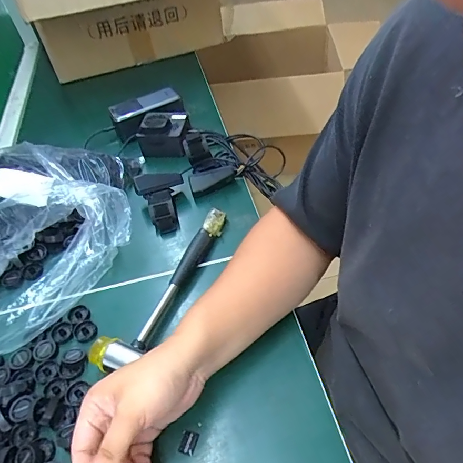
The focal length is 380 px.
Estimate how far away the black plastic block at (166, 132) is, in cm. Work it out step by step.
Edges: (135, 134), (185, 134)
Actual span ≈ 8.6 cm
Apparent span = 185 − 135 = 50 px
Depth = focal length × actual span ÷ apparent span = 380 × 8.6 ÷ 50 = 65.4 cm
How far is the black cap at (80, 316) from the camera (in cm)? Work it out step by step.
Edges: (67, 319), (89, 309)
Actual span ≈ 2.9 cm
Apparent span = √((89 − 67)² + (319 − 309)²) = 24 px
Depth = focal length × actual span ÷ apparent span = 380 × 2.9 ÷ 24 = 45.9 cm
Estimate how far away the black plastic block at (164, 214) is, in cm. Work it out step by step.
Edges: (157, 192), (168, 233)
Actual span ≈ 6.2 cm
Apparent span = √((168 − 157)² + (233 − 192)²) = 42 px
Depth = focal length × actual span ÷ apparent span = 380 × 6.2 ÷ 42 = 56.1 cm
